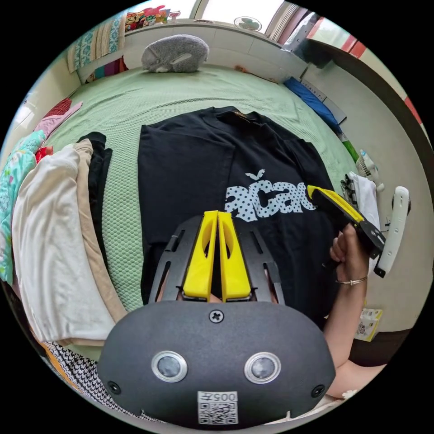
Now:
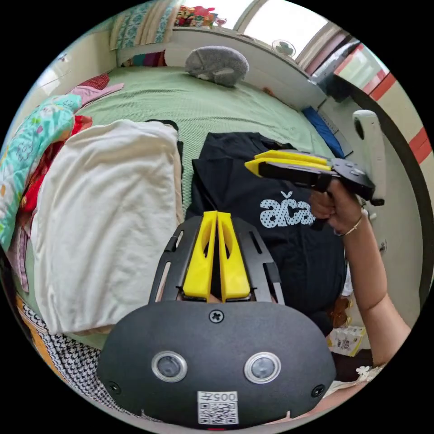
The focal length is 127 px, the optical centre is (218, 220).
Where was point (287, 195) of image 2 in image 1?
[257, 176]
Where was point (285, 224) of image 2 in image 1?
[255, 217]
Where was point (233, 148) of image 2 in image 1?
[173, 135]
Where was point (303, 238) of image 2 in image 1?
[286, 233]
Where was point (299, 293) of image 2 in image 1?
hidden
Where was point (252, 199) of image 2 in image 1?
[195, 193]
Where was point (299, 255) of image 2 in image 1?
[280, 259]
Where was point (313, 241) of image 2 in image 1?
[303, 235]
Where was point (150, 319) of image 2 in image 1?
on the gripper
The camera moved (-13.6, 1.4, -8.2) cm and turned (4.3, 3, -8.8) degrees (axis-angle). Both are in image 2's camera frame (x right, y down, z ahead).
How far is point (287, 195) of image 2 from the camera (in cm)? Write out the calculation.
In image 1: (257, 176)
Lens distortion: too large to triangulate
Estimated depth ≈ 37.1 cm
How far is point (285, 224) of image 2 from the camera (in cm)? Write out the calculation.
In image 1: (255, 217)
Lens distortion: too large to triangulate
Estimated depth ≈ 33.4 cm
